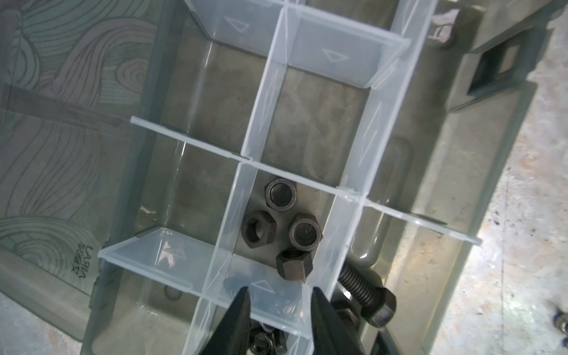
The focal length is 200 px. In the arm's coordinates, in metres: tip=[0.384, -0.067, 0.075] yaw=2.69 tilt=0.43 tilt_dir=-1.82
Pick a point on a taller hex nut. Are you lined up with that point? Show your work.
Taller hex nut: pixel (259, 223)
Going straight down, the gripper lands at: (287, 252)
Error right in the image ≈ -0.022 m
Error up in the image ≈ 0.016 m
Image right, in the arm's axes = (cos(yaw), sin(yaw)) = (cos(2.69), sin(2.69)) = (-0.900, 0.436)
Image up, in the arm's axes = (-sin(yaw), cos(yaw)) = (-0.436, -0.900)
Move = error right × image right + error up × image up = -0.022 × (-0.900, 0.436) + 0.016 × (-0.436, -0.900) = (0.013, -0.024) m
Target = tip + move = (0.384, -0.067) + (0.013, -0.024) = (0.397, -0.091) m
Length of the move = √(0.013² + (-0.024)²) = 0.027 m
Lined up (within 0.02 m)? 0.027 ≥ 0.02, so no
